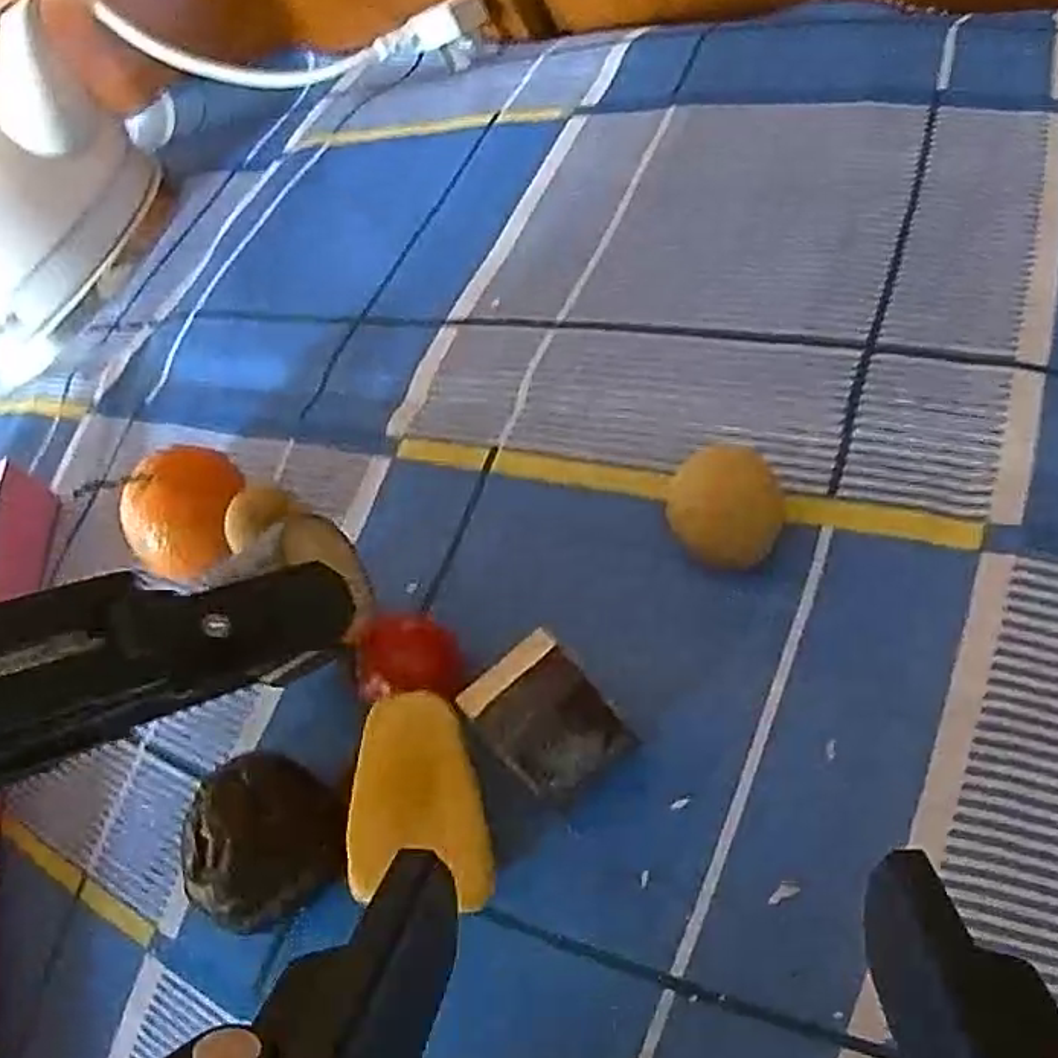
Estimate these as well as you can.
Width-wise, the tan ball at pixel (724, 506) comes in at 2.6cm.
Seen from the camera, the red fruit at pixel (403, 650) lies at a depth of 21.0cm.
The distance separating the red fruit at pixel (403, 650) and the tan ball at pixel (724, 506) is roughly 8.0cm.
As far as I can tell, the tan ball at pixel (724, 506) is 20.4cm from the camera.
